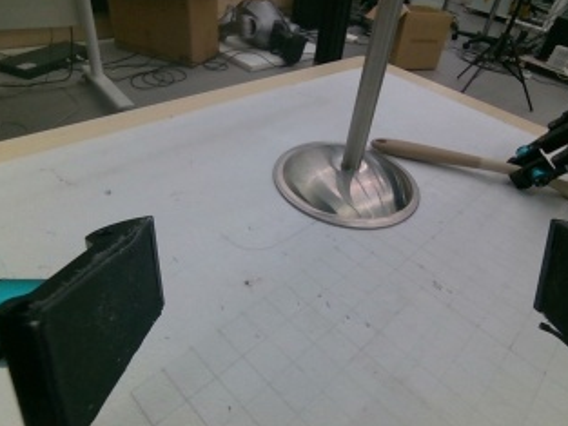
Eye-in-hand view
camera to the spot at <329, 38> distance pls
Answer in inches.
About 60.3 inches.

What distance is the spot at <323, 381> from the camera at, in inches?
9.2 inches.

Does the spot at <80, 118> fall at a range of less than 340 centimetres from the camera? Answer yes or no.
Yes

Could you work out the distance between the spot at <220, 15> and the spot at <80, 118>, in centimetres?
It comes to 141.8 centimetres.

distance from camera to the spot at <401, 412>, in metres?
It's about 0.223 metres away.

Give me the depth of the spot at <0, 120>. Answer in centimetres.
Somewhere near 161.3 centimetres.

